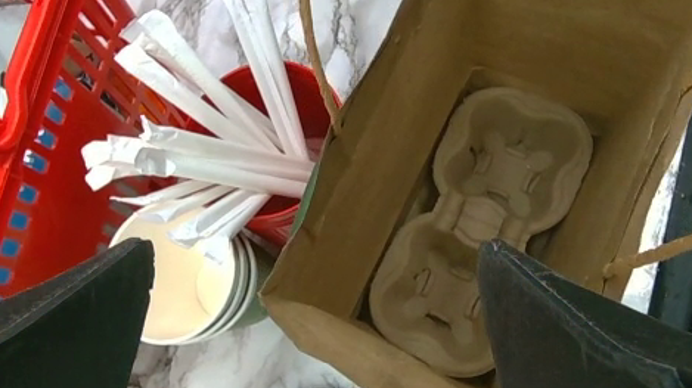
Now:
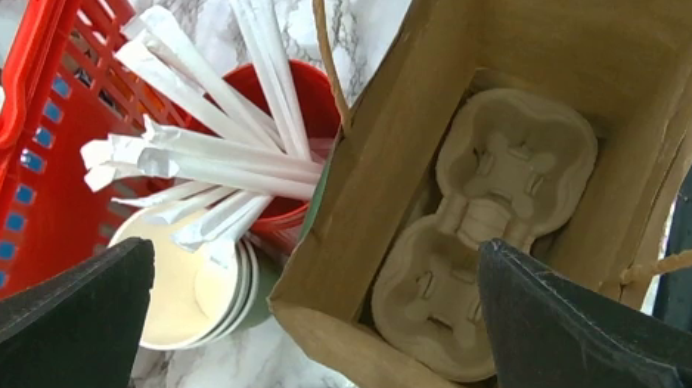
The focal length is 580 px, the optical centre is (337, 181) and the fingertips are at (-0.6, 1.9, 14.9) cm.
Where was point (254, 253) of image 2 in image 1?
[252, 249]
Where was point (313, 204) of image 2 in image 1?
[303, 203]
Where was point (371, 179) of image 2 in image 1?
[364, 178]
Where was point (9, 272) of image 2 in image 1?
[13, 269]
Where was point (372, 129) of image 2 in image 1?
[365, 129]
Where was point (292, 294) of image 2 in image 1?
[287, 290]
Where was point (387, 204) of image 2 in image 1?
[383, 202]
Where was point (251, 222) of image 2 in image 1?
[247, 219]
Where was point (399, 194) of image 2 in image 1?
[395, 192]
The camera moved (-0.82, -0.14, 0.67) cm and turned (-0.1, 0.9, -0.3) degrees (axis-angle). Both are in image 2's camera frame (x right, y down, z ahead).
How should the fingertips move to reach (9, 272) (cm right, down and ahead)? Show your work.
In image 1: (13, 269)
Lens distortion: small
With the camera's turn undone = (13, 269) rotated by (0.1, -0.9, 0.3) degrees = (1, 267)
Disparity in x = 1 - 9 = -8 px, too small to triangulate
Depth ~ 30.9 cm
Right of the camera ~ -17.7 cm
Down from the camera ~ 4.9 cm
Offset = (right, down, depth) - fingertips = (-17.7, 4.9, 30.9) - (-0.6, 1.9, 14.9) = (-17.1, 3.0, 16.0) cm
Is that point where the fingertips would close? no
